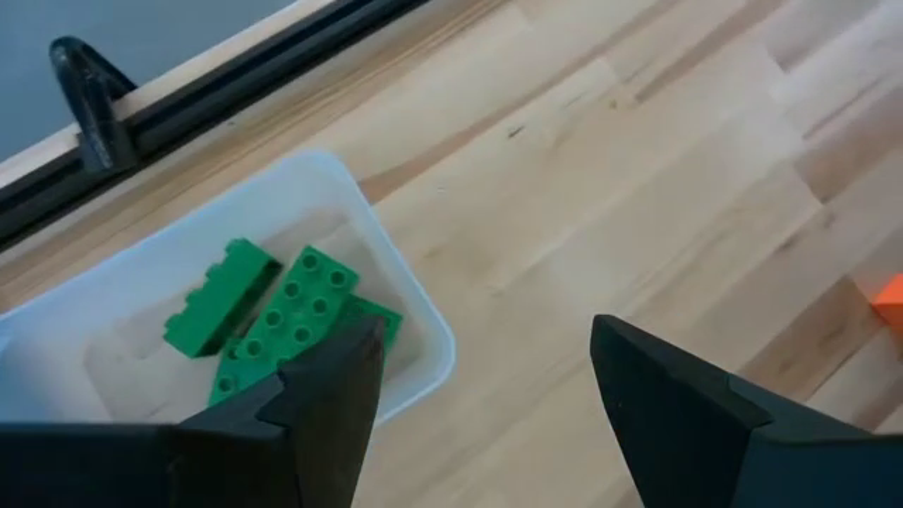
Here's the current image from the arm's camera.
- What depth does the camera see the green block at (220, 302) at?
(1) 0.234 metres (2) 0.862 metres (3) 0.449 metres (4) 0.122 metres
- (1) 0.234 metres
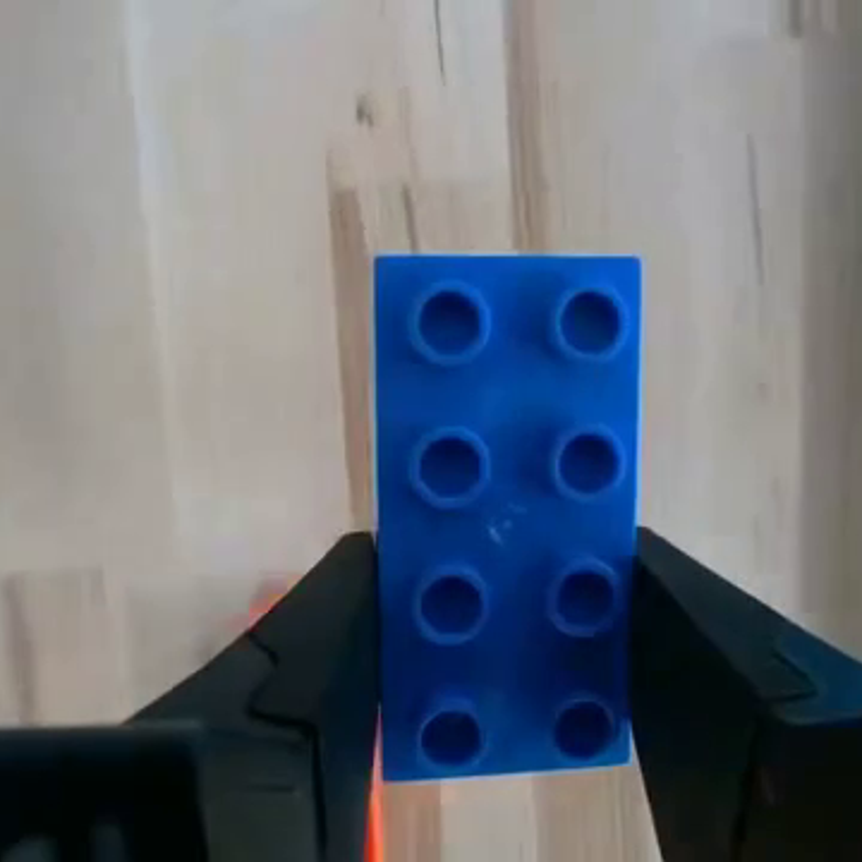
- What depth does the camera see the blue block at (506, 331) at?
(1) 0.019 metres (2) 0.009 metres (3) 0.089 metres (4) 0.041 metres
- (3) 0.089 metres
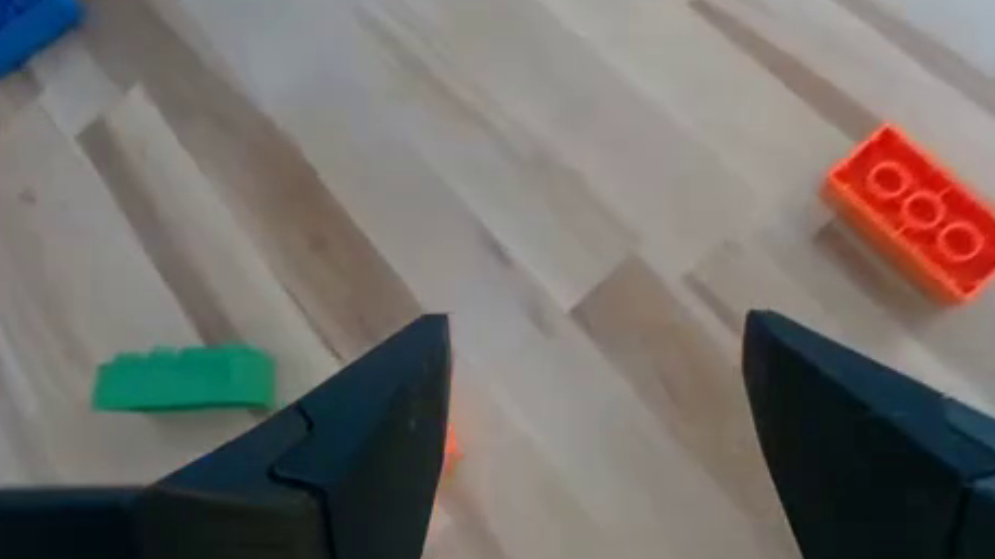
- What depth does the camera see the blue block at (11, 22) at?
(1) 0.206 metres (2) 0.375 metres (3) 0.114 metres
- (2) 0.375 metres
